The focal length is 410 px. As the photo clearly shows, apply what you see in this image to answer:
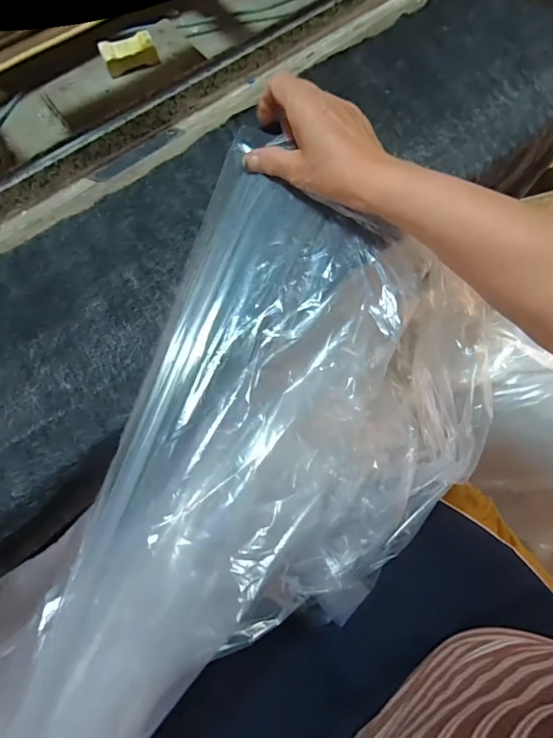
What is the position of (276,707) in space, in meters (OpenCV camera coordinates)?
(0.000, 0.305, 0.369)

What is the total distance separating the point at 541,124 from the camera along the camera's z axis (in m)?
0.392

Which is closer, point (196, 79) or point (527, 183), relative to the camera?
point (196, 79)

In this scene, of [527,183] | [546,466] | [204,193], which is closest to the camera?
[204,193]

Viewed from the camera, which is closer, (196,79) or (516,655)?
(516,655)

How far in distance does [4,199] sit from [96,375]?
7.16 inches

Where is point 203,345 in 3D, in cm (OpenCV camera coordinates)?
(-5.8, -1.9, 32.5)

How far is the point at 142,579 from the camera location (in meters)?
0.311

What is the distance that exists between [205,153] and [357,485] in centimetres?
34.6

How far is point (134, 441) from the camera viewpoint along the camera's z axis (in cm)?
29.8

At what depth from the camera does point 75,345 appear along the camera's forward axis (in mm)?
332

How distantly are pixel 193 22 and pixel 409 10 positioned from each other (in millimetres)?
229

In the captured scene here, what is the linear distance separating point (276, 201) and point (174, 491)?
0.260 m

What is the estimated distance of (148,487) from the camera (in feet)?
0.995

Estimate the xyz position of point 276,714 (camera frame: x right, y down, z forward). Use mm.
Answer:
(0, 309, 367)

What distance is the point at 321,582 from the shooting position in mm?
370

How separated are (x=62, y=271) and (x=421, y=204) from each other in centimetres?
29.6

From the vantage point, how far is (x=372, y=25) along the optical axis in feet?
1.385

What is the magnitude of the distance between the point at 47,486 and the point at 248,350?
182 millimetres

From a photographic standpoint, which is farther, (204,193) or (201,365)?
(204,193)

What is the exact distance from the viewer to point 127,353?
0.329m

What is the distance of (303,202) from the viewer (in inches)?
14.33

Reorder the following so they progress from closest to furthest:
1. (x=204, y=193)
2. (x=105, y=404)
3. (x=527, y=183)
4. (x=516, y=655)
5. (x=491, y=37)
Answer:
(x=516, y=655), (x=105, y=404), (x=204, y=193), (x=491, y=37), (x=527, y=183)
